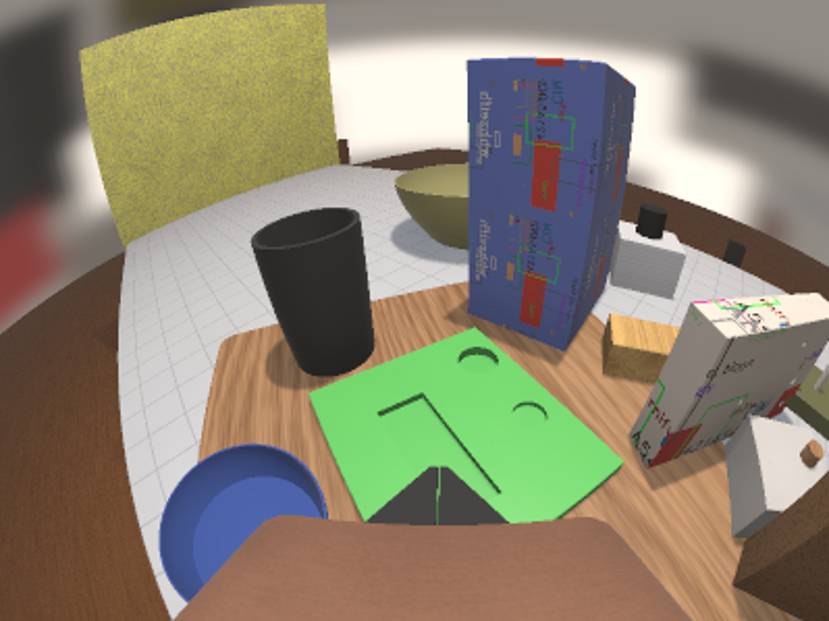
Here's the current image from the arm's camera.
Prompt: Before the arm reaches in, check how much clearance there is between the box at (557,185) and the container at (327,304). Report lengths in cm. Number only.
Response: 7.6

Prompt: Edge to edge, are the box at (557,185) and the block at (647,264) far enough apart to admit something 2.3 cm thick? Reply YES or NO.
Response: NO

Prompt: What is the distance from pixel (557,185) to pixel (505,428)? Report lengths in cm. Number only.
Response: 14.4

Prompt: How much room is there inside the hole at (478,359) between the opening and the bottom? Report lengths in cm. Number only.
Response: 0.7

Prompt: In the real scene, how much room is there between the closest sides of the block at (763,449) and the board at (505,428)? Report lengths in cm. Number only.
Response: 7.7

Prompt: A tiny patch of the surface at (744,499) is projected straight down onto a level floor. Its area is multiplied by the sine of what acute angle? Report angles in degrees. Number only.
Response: 0

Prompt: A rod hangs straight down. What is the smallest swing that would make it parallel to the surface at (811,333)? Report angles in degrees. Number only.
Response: 1

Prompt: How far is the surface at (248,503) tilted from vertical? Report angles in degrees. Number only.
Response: 90

